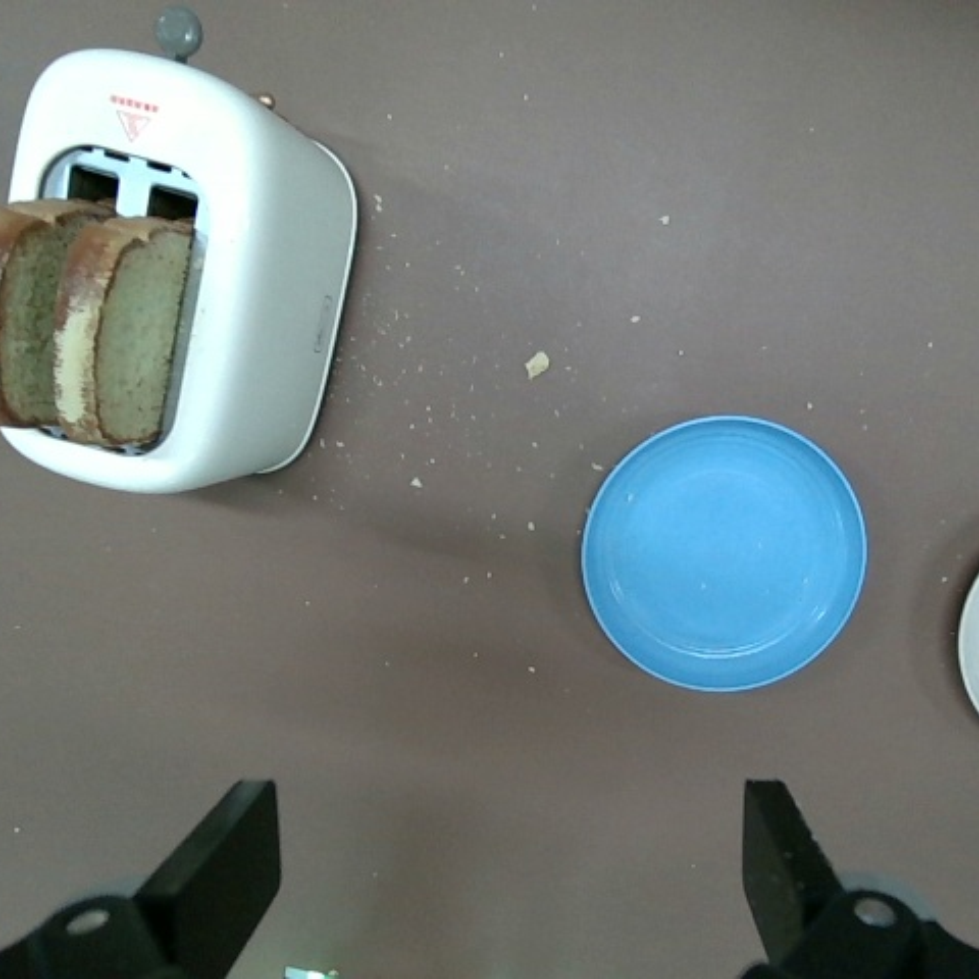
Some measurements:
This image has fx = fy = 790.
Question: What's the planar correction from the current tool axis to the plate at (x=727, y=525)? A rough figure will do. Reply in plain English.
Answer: Aiming the tool tip at the plate at (x=727, y=525) without moving forward requires 5 inches to the right and 0 inches up.

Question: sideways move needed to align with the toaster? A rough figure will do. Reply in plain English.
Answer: I need to move sideways to line up with the toaster, and the move is 8 inches to the left.

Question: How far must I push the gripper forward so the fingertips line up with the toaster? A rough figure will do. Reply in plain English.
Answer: Looking down the gripper's axis, the fingertips are behind the toaster by 10 inches.

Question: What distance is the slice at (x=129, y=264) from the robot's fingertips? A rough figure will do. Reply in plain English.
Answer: From the fingertips, the distance to the slice at (x=129, y=264) comes to 12 inches.

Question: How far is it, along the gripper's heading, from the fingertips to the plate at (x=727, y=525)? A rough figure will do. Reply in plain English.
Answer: The approach depth from the fingertips to the plate at (x=727, y=525) is about 16 inches.

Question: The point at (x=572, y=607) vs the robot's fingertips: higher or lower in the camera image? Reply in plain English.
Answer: The point at (x=572, y=607) is higher in the camera image.

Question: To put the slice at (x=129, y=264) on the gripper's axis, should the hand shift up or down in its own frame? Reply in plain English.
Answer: To aim directly at the slice at (x=129, y=264), the end effector must shift, in its own frame, up.

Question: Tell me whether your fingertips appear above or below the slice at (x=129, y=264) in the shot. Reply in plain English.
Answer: In the shot, the fingertips are below the slice at (x=129, y=264).

